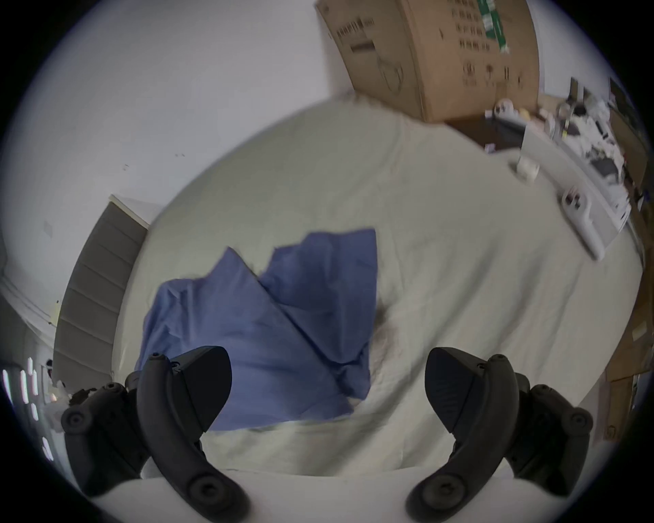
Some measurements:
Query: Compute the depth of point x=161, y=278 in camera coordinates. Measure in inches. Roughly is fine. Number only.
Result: 18
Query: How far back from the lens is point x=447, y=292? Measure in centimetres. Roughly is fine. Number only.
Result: 19
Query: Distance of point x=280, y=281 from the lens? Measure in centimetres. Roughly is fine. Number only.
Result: 28
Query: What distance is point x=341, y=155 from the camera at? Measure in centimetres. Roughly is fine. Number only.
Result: 38
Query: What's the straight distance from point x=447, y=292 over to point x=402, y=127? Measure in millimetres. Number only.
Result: 402
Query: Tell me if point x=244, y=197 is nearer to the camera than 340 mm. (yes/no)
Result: no
